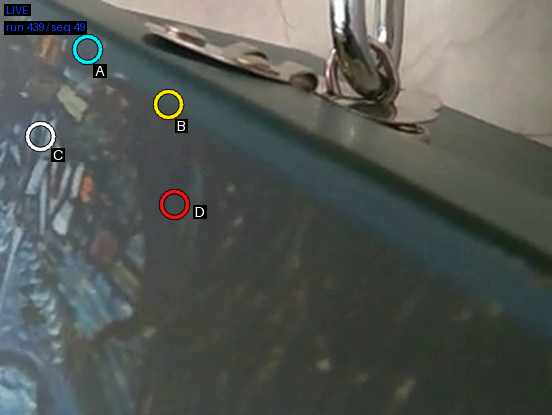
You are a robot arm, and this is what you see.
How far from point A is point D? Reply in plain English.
2.7 centimeters or so.
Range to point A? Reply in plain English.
Roughly 8.3 centimeters from the viewpoint.
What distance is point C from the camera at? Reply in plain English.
About 9.0 centimeters.
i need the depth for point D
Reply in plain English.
6.5 centimeters or so.
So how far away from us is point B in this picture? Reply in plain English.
I'd say 6.8 centimeters.
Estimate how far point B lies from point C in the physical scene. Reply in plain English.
That's roughly 2.8 centimeters.
